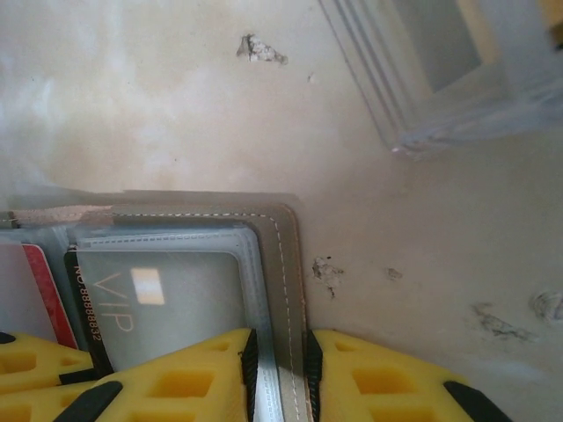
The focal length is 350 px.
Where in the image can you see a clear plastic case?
(441, 70)

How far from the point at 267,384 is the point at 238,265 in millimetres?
36

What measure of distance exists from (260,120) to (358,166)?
0.084ft

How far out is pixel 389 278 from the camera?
7.9cm

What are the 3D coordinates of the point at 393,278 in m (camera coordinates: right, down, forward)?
(0.026, 0.014, 0.079)

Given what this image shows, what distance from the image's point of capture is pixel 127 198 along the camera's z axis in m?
0.108

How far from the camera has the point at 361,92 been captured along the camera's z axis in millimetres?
71

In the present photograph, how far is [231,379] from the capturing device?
2.67 inches

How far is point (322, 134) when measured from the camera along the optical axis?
0.077 m

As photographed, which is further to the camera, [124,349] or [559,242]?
[124,349]

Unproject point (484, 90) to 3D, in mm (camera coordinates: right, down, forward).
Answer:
(36, -22, 62)

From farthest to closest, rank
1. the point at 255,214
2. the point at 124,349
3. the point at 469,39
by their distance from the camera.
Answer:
the point at 124,349 > the point at 255,214 > the point at 469,39

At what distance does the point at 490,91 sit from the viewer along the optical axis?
0.061 meters

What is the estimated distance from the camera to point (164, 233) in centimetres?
9.1

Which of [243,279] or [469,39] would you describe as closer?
[469,39]

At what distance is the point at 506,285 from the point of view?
6.9cm

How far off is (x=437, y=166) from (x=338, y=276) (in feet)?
0.112

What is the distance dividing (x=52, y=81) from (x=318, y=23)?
88 mm
